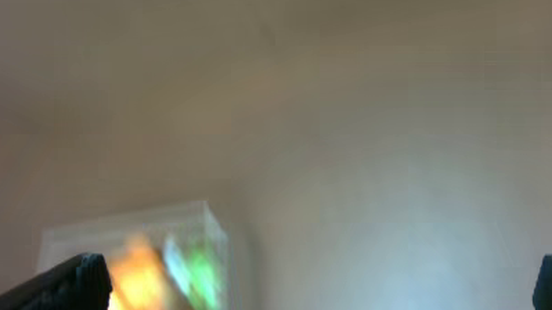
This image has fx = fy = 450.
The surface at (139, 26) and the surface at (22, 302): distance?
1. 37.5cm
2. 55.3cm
2
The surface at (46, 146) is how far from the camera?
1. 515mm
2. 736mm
2
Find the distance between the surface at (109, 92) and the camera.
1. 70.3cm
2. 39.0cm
1
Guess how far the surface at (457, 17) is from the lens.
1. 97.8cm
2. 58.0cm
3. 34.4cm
2
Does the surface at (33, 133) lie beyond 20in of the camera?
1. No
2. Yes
2
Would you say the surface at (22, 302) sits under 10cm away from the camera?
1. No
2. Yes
2
